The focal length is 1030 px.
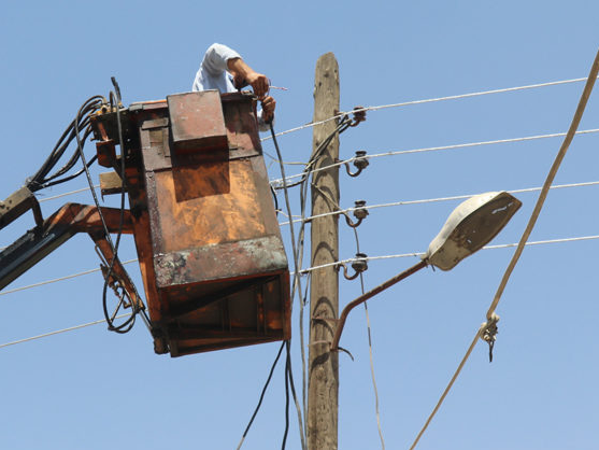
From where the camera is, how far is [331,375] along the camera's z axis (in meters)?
7.49

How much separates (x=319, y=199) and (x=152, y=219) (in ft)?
8.09

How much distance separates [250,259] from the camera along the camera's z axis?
5.90 m

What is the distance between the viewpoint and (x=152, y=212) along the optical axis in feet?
19.8

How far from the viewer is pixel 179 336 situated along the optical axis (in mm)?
6493

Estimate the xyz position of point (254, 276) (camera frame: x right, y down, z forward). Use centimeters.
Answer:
(-26, 30, 596)

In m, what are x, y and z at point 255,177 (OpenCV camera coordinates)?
(-0.27, -0.29, 6.26)

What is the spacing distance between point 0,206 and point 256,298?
1.87 meters

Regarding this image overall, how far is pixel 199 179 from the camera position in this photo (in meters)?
6.20

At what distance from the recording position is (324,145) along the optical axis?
8.38 m

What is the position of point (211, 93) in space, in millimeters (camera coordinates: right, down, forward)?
(-552, -824, 6453)

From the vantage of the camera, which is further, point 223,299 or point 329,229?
point 329,229

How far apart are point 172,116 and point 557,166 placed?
237cm

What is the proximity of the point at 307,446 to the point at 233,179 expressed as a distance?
2.12 metres

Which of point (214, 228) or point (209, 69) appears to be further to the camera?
point (209, 69)

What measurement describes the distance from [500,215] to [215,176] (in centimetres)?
172

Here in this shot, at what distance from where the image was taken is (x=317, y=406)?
7.41 metres

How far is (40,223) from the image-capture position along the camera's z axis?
22.3 feet

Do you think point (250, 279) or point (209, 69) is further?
point (209, 69)

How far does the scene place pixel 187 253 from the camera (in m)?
5.89

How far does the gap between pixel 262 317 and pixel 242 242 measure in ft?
2.47
